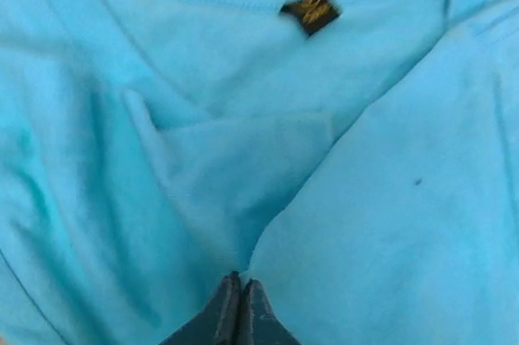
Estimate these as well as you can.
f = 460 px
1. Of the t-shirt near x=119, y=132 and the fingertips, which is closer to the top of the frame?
The t-shirt near x=119, y=132.
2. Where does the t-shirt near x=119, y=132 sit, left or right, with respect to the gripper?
Left.
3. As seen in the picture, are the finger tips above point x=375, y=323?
Yes.
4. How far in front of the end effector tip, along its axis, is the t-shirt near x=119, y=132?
5 centimetres.
